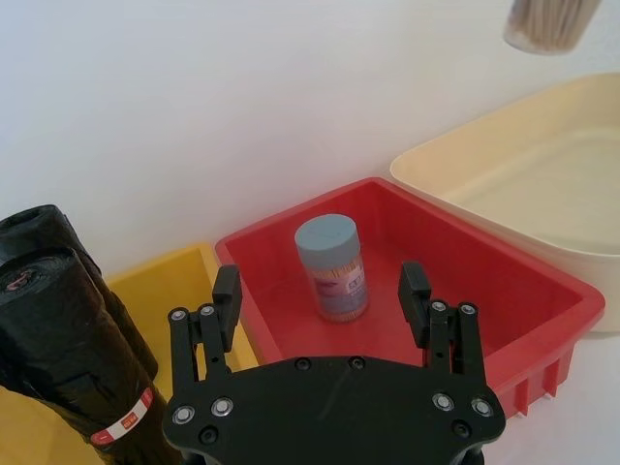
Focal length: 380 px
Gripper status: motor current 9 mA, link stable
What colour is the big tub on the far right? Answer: Cream
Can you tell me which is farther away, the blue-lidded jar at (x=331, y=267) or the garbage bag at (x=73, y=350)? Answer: The blue-lidded jar
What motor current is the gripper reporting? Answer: The gripper reports a motor current of 9 mA.
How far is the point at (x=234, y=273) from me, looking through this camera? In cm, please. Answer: 16.4cm
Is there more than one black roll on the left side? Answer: Yes, there are two black rolls on the left.
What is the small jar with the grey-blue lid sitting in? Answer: The red bin
